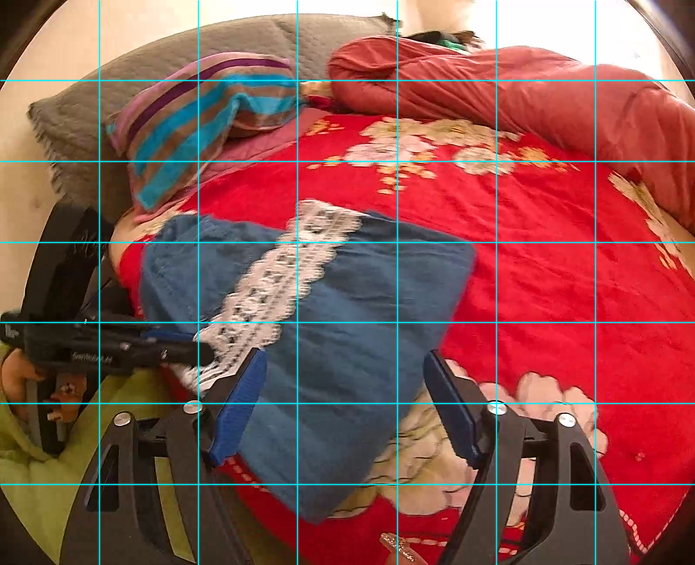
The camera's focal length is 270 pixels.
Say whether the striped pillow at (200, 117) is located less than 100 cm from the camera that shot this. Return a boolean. true
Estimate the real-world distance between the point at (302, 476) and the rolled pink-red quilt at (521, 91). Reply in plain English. About 70.2 cm apart.
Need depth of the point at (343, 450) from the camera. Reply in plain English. Its depth is about 12.5 cm.
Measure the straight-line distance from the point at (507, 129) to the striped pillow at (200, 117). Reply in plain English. Looks like 71.4 cm.
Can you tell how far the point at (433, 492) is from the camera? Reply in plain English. About 10.3 cm from the camera.
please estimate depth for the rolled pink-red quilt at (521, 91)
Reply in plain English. The rolled pink-red quilt at (521, 91) sits about 36.0 cm away.
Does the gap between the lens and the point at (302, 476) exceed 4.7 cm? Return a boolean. true
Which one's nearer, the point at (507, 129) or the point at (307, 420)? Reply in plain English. The point at (307, 420), it seems.
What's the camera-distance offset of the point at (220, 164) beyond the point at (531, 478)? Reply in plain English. 50.0 cm behind.
